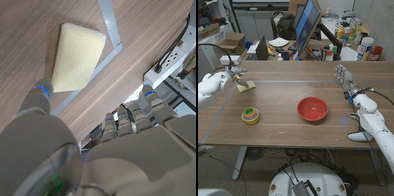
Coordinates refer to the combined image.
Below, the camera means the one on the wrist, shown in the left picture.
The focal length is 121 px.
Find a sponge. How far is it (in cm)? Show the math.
Pixel: (77, 65)
Edges: (72, 90), (84, 27)
Apparent span = √((84 − 72)² + (90 − 27)²) = 64 px
Real span ≈ 9.8 cm
Depth = focal length × real span ÷ apparent span = 121 × 9.8 ÷ 64 = 18.5 cm
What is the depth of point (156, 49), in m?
0.349
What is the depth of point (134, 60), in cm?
31.6
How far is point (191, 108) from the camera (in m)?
1.681
